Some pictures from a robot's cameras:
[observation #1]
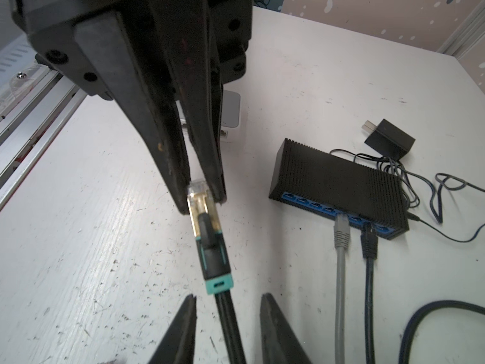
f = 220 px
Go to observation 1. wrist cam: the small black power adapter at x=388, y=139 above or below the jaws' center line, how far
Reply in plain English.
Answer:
According to the wrist camera, the small black power adapter at x=388, y=139 sits relative to the claw's center line at 0.5 cm up.
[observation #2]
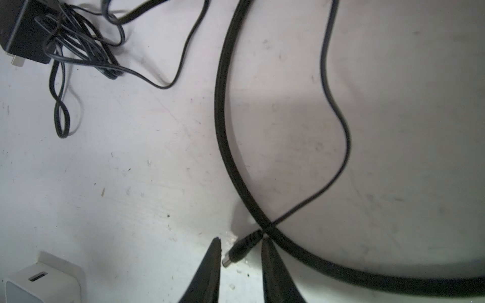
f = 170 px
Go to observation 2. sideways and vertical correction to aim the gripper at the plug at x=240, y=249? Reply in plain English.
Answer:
To line the gripper up with the plug at x=240, y=249, it should move 0.0 cm right and 0.8 cm down.
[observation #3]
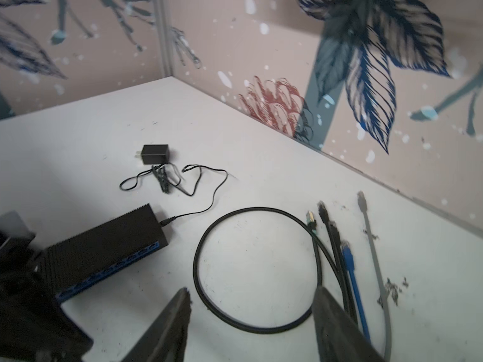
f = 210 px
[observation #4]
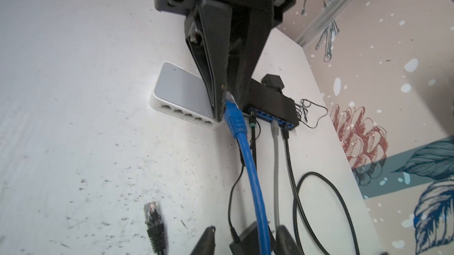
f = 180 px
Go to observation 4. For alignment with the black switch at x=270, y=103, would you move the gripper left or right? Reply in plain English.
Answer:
Relative to my fingers, the black switch at x=270, y=103 is on my right.
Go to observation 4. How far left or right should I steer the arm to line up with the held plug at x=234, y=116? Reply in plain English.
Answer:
Laterally, the held plug at x=234, y=116 lies away from the gripper tips by 0.8 cm left.
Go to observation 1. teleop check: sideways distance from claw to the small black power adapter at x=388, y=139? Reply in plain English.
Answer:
The left/right displacement of the small black power adapter at x=388, y=139 relative to the tool tip is 21.7 cm right.
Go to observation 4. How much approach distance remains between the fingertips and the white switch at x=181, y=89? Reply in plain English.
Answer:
For the fingertips to be even with the white switch at x=181, y=89, the arm must advance 18.6 cm.
